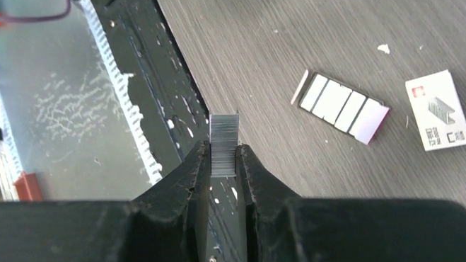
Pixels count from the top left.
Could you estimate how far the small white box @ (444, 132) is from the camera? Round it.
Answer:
Approximately 23 centimetres.
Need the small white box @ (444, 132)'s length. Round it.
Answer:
Approximately 6 centimetres.
